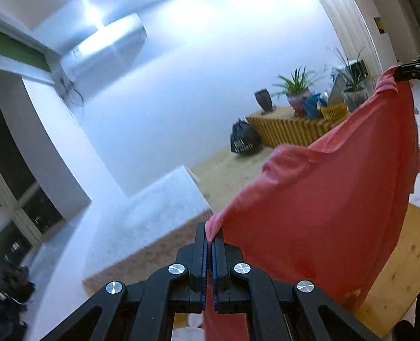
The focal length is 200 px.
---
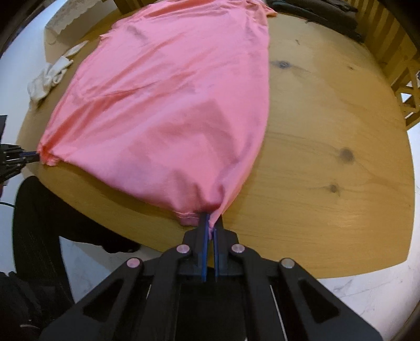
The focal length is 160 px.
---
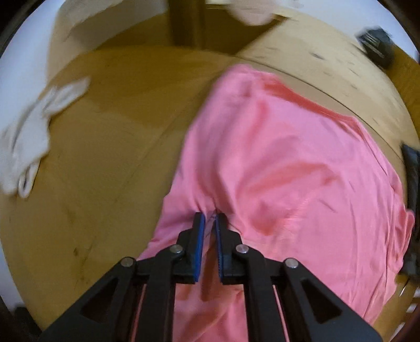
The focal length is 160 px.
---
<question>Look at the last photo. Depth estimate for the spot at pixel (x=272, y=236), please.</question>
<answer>0.11 m</answer>
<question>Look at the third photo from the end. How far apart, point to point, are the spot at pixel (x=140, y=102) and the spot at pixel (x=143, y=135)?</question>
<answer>0.32 m</answer>
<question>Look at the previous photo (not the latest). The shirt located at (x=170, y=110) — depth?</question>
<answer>0.15 m</answer>
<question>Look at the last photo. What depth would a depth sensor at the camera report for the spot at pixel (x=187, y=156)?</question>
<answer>0.14 m</answer>
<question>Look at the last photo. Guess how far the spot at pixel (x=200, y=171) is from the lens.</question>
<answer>0.13 m</answer>
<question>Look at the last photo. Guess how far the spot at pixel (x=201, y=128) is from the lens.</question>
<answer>0.15 m</answer>
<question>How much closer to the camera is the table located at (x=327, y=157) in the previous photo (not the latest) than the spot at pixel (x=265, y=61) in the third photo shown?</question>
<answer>0.06 m</answer>
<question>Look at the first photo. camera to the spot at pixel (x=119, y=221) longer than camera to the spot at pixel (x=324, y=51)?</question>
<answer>no</answer>
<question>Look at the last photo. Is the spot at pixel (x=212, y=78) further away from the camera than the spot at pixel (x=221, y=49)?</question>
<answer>no</answer>
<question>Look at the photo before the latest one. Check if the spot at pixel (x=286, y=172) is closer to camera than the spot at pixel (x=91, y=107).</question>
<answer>yes</answer>
